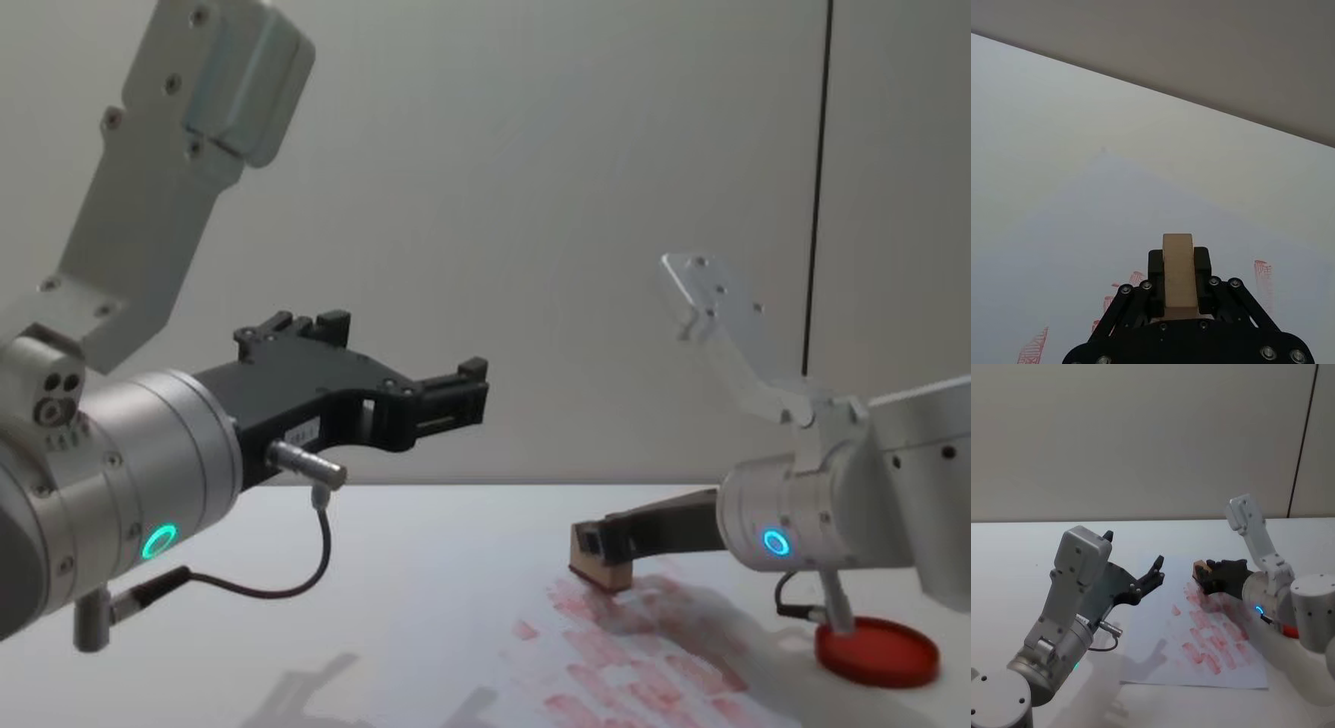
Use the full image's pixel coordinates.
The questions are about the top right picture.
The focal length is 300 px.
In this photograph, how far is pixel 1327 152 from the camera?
248mm

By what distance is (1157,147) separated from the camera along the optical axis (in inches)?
10.23

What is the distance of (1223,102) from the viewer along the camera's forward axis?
1.001ft

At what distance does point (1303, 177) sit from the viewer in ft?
0.76

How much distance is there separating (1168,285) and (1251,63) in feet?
0.70

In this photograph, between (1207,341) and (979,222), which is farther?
(979,222)

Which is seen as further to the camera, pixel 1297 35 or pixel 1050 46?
pixel 1050 46

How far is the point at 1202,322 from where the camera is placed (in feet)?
0.37

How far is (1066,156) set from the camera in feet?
0.85

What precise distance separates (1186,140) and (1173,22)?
11.4cm

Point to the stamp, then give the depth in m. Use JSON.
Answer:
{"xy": [1179, 277], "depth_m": 0.155}

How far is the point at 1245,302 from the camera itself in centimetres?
13.2

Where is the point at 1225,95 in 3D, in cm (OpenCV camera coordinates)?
(7.4, -8.8, 30.0)

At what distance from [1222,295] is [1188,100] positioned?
0.24 metres

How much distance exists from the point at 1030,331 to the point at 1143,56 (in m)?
0.27

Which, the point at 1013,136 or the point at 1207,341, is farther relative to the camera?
the point at 1013,136

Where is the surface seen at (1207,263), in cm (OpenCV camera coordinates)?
(2.9, 4.2, 15.5)

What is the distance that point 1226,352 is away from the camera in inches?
3.94
